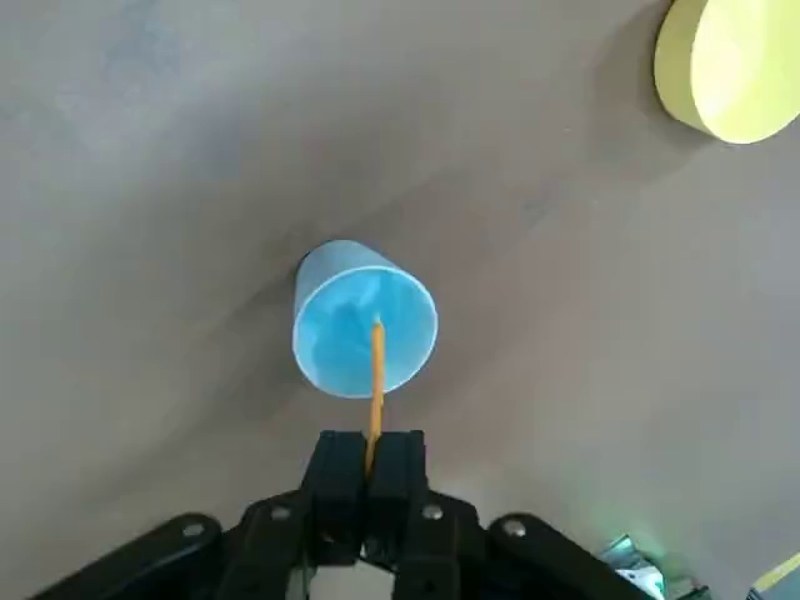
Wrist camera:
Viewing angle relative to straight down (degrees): 29
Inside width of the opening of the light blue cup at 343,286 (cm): 6.9
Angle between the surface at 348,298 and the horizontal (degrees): 10
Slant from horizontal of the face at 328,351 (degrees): 82
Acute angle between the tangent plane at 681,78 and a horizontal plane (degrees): 76
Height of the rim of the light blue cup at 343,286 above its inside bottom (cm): 7.6
